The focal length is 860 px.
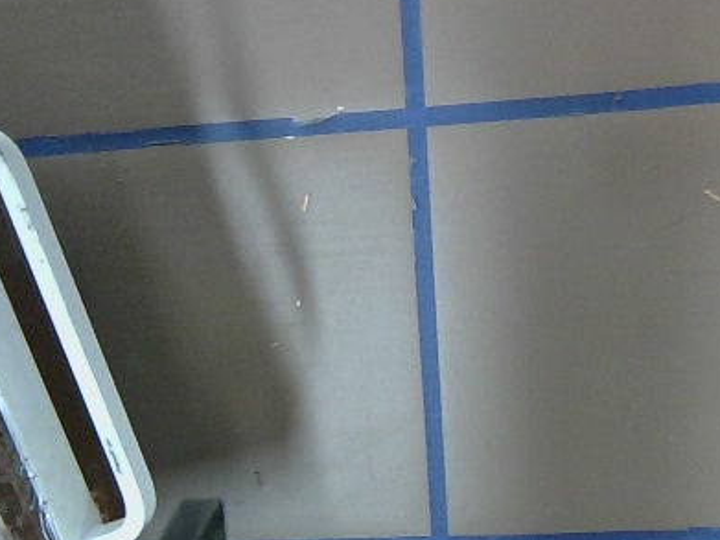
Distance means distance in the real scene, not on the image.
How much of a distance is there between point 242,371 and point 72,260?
108mm

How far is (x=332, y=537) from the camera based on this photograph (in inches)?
19.07

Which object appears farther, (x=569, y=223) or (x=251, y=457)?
(x=251, y=457)

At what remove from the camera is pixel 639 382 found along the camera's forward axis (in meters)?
0.440

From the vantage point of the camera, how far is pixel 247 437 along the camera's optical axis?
1.575 ft

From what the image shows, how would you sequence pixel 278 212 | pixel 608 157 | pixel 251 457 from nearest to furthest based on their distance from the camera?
pixel 608 157 → pixel 278 212 → pixel 251 457

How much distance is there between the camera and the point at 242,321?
0.468 m

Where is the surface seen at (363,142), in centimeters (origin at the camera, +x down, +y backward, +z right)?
(-6.4, -43.9, 0.2)

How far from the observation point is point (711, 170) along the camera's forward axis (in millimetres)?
414

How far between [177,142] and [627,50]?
0.751ft

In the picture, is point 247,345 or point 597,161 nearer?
point 597,161

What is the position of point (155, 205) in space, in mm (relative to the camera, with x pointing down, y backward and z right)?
(-33, -462, -107)

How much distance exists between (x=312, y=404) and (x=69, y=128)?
0.630 ft

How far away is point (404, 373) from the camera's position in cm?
45.9

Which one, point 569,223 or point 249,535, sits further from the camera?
point 249,535

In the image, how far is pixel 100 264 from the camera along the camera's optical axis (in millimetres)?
473

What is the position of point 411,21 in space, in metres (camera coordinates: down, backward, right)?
(-0.121, -0.423, 0.025)

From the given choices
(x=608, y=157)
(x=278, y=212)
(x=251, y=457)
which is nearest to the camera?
(x=608, y=157)

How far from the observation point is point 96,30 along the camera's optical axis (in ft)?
1.475

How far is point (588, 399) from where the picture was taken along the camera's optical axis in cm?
44.6

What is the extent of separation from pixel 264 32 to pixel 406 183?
102 mm

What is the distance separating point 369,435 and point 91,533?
178 millimetres

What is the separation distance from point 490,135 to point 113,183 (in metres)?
0.198
